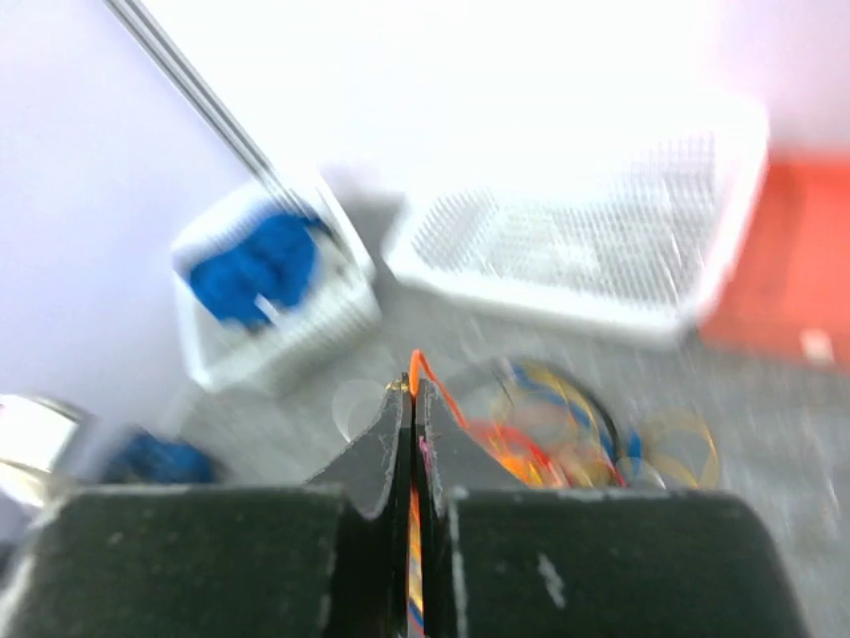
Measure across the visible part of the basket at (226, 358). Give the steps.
Actual size ≈ 28.3 cm
Edge pixels: (182, 344), (352, 227)
Size in the image = √((352 - 182)² + (344 - 227)²) = 206 px
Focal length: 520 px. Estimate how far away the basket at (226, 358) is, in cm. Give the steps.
Depth = focal length × actual size / size in the image = 520 × 28.3 / 206 = 71.4 cm
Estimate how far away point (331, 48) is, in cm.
67.9
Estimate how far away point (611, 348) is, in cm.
56.1
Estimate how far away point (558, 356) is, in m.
0.58
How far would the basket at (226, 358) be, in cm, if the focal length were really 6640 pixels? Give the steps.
Depth = focal length × actual size / size in the image = 6640 × 28.3 / 206 = 912.2 cm
